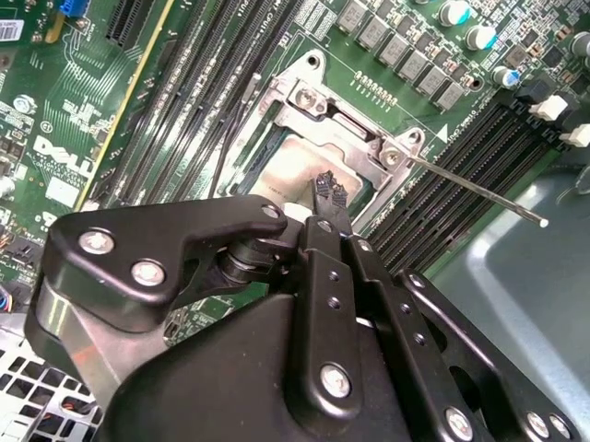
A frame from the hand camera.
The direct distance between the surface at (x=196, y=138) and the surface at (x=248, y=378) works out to 12.1 centimetres.
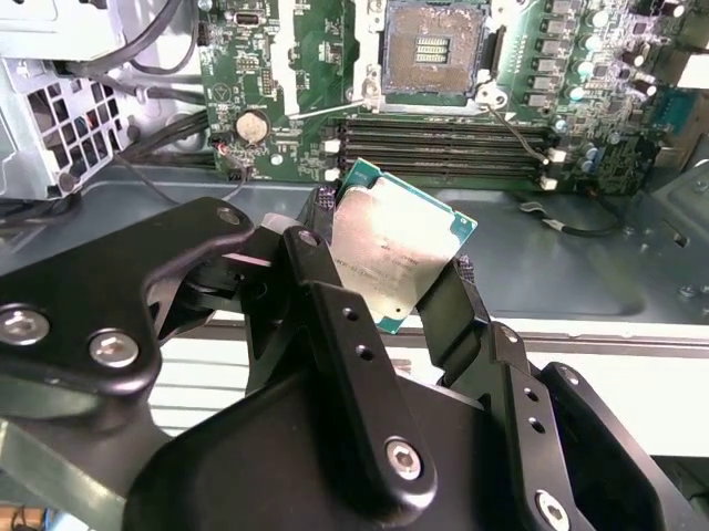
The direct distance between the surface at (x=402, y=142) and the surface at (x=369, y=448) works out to 26.0 centimetres.
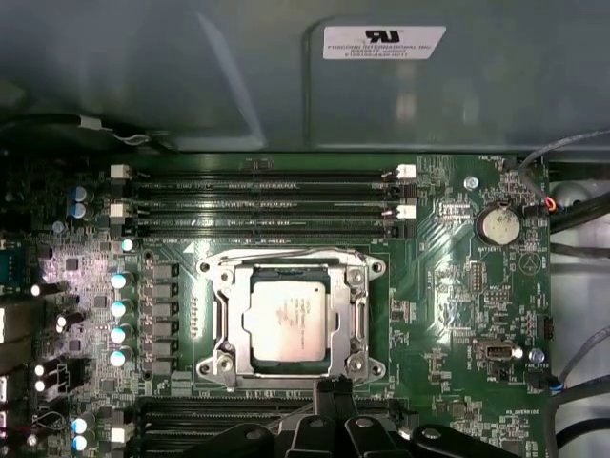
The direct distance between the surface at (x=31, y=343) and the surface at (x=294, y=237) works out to 15.7 centimetres.
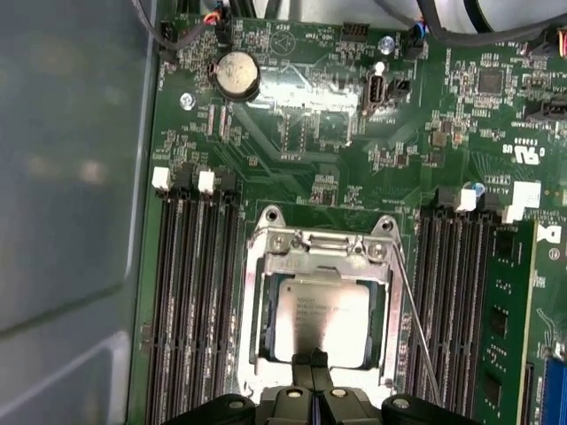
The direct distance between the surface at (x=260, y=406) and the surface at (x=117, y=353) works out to 9.8 centimetres.
